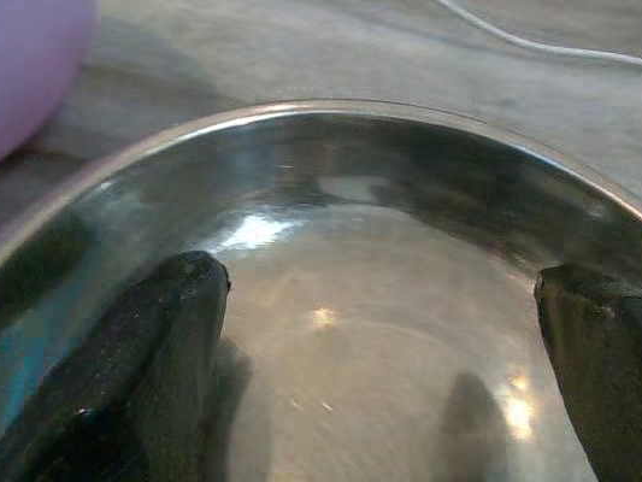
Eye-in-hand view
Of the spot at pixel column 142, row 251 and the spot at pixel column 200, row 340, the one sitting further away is the spot at pixel column 142, row 251.
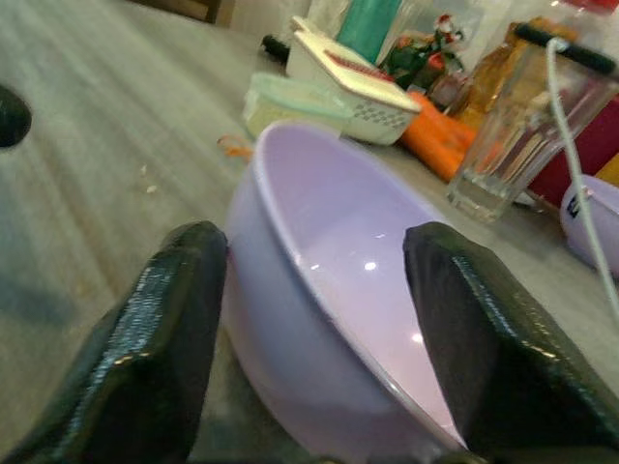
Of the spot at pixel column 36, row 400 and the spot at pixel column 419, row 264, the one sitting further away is the spot at pixel column 36, row 400.
